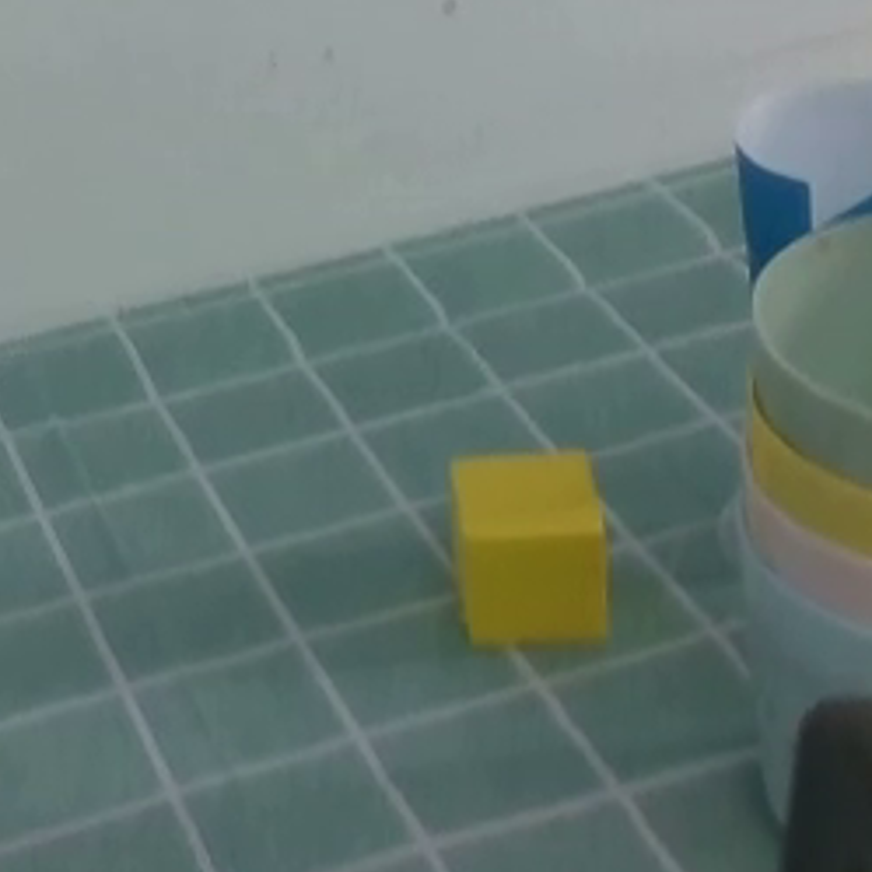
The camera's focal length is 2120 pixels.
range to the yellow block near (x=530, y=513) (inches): 21.4
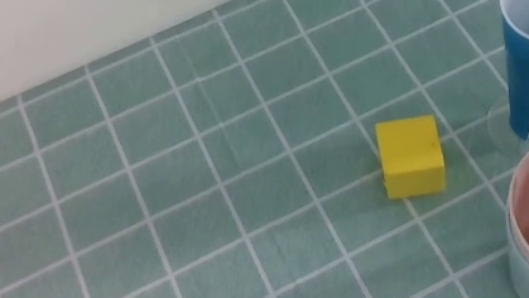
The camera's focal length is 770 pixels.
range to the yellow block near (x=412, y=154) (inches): 17.8
